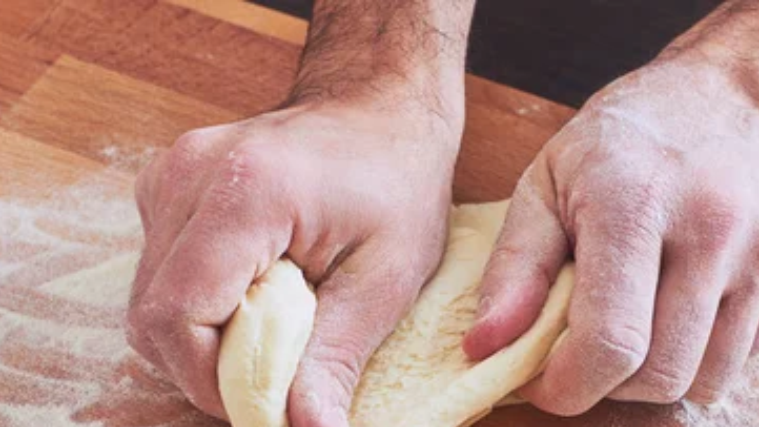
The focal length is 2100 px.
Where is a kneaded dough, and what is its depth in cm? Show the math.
Position in the image: (392, 375)
Opposite edges: (232, 421), (568, 299)
Span in the image = √((568 - 232)² + (421 - 299)²) = 357 px
Actual span ≈ 15.5 cm
Depth = focal length × actual span / span in the image = 2100 × 15.5 / 357 = 91.2 cm
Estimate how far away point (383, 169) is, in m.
0.938
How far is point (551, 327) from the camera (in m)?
0.916
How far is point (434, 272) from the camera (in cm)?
96.2
